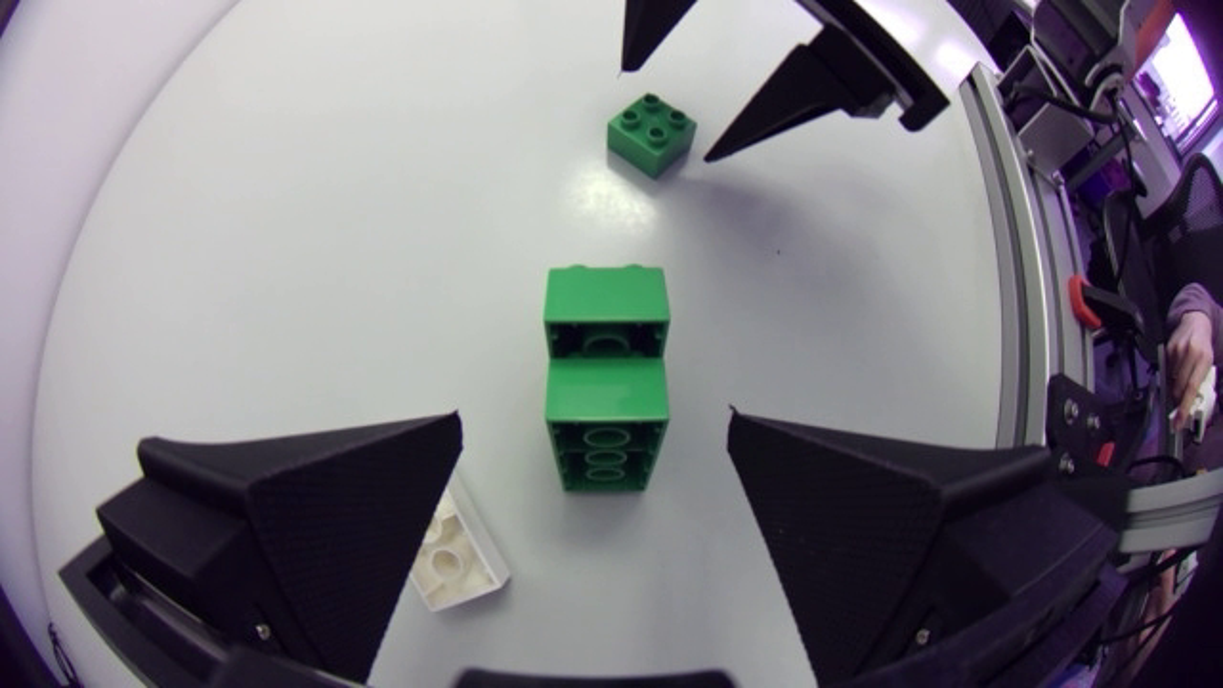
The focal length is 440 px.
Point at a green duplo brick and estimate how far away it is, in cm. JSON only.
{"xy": [604, 409], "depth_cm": 10.6}
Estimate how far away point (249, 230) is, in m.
0.20
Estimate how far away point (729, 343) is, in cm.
17.7
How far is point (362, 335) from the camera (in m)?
0.18
